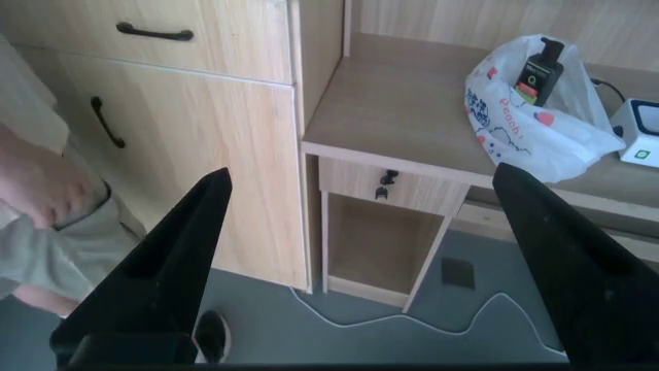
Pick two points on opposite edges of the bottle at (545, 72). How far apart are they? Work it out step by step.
Actual span ≈ 5.8 cm
Opposite edges: (527, 62), (557, 79)
Apparent span = √((557 − 527)² + (79 − 62)²) = 34 px
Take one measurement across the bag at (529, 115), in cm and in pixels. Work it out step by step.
Actual span ≈ 21.8 cm
Opposite edges: (479, 141), (591, 84)
Apparent span = √((591 − 479)² + (141 − 84)²) = 126 px
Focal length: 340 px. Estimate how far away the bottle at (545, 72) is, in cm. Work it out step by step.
Distance = focal length × actual span ÷ apparent span = 340 × 5.8 ÷ 34 = 58.0 cm
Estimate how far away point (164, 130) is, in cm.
62.0
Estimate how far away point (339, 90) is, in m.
0.66
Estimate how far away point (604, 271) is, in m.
0.08
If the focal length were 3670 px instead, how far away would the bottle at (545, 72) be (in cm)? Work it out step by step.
Distance = focal length × actual span ÷ apparent span = 3670 × 5.8 ÷ 34 = 626.1 cm
